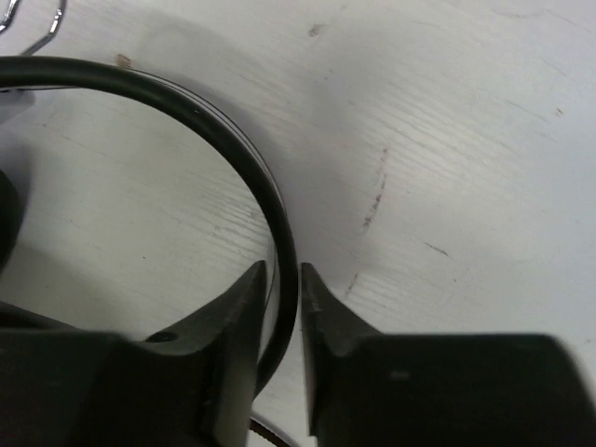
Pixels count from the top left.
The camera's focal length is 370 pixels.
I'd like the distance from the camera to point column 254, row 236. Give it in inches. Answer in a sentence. Relative to the camera, point column 254, row 236 sits at a depth of 6.1 inches.
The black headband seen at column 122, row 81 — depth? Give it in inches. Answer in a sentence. The black headband seen at column 122, row 81 is at a depth of 4.7 inches.
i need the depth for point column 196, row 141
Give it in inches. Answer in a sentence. Point column 196, row 141 lies at roughly 5.6 inches from the camera.
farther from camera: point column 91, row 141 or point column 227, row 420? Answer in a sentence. Between point column 91, row 141 and point column 227, row 420, the greater distance from the camera belongs to point column 91, row 141.
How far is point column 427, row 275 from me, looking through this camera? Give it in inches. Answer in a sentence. The camera sees point column 427, row 275 at a depth of 6.0 inches.
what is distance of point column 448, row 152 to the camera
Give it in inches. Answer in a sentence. Measured from the camera, point column 448, row 152 is 5.3 inches away.
